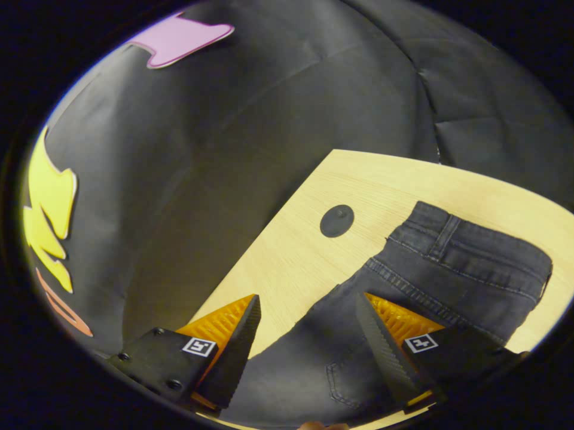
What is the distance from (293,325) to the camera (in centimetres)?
19.2

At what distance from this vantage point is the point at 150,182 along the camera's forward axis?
9.77 inches

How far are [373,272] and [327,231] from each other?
9.8cm

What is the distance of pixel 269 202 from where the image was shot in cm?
36.7

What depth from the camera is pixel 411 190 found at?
0.195 metres

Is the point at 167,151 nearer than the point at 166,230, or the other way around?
the point at 167,151

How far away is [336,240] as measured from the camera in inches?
9.16

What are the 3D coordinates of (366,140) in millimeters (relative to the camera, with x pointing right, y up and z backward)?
(174, 194, -374)

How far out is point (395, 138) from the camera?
0.369 meters

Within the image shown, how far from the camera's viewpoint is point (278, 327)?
203 mm

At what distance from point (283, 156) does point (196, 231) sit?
0.224m

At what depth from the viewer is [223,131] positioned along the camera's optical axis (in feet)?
0.897

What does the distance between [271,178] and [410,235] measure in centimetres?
26.3

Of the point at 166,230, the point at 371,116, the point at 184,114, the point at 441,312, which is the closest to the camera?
the point at 441,312

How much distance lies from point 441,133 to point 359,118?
1.275ft

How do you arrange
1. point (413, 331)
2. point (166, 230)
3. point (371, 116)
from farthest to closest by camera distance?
1. point (371, 116)
2. point (166, 230)
3. point (413, 331)

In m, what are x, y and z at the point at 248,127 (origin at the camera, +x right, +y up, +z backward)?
(-0.069, 0.168, -0.290)

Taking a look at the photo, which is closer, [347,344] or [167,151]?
[347,344]

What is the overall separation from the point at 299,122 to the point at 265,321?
1.249 ft

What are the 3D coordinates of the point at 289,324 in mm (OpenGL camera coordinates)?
(-1, -151, -197)

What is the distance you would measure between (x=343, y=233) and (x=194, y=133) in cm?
28.1

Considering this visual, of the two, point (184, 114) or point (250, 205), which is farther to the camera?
point (250, 205)

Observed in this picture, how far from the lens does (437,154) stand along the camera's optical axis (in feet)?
1.685
